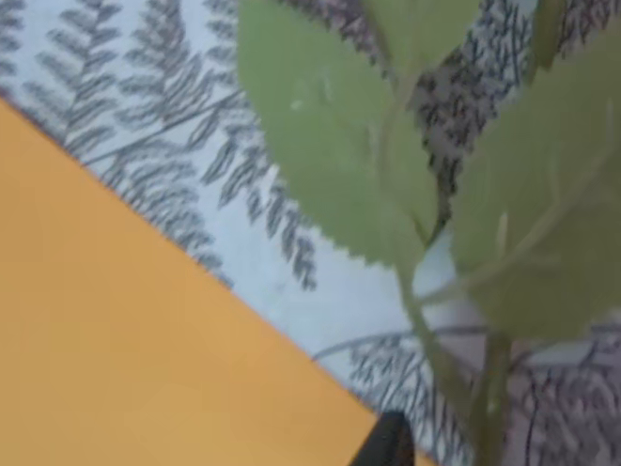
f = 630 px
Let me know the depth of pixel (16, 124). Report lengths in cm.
14.4
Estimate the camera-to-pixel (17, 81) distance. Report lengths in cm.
14.3
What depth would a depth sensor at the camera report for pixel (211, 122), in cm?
12.4
